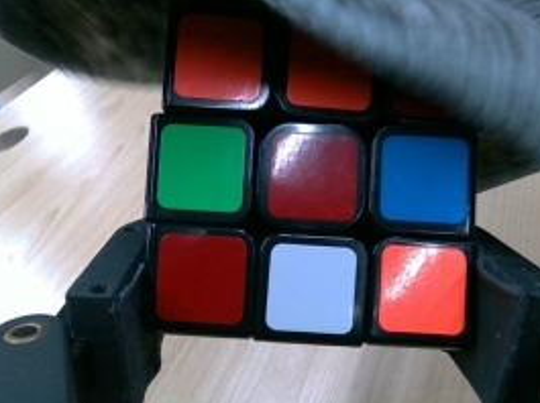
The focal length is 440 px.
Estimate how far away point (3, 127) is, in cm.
48.5
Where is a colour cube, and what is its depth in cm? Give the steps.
Position in the image: (312, 188)
Edge pixels: (150, 165), (474, 183)
Size in pixels = √((474 - 150)² + (183 - 165)²) = 324 px
Physical size ≈ 6.2 cm
Depth = focal length · physical size / size in pixels = 440 · 6.2 / 324 = 8.4 cm
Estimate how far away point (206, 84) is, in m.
0.085
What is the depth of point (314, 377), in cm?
19.1
